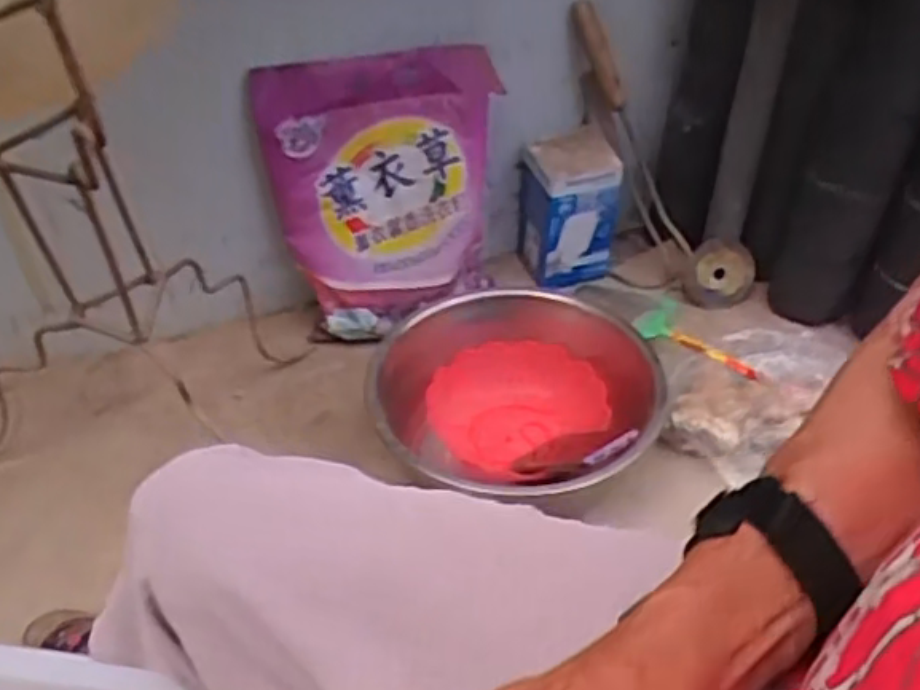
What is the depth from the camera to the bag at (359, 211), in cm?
108.1
